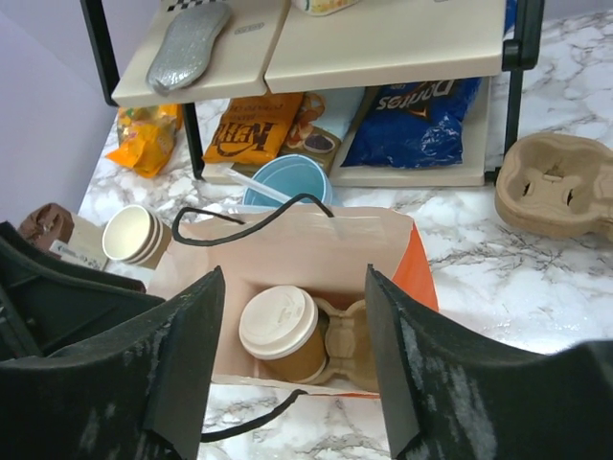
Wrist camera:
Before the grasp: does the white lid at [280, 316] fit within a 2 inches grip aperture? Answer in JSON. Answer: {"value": false}
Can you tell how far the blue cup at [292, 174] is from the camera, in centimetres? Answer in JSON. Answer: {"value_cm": 47.7}
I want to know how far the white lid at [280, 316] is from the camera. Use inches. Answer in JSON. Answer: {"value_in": 15.9}
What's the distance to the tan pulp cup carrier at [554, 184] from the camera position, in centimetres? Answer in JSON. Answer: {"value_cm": 43.7}
